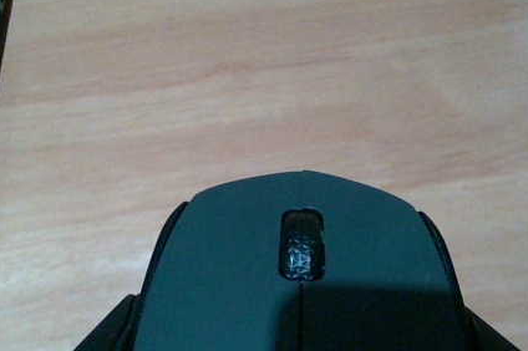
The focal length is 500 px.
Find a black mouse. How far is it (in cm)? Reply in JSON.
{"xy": [303, 347], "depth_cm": 7.8}
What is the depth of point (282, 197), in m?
0.101
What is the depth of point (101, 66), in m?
0.221
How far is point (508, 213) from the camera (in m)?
0.167
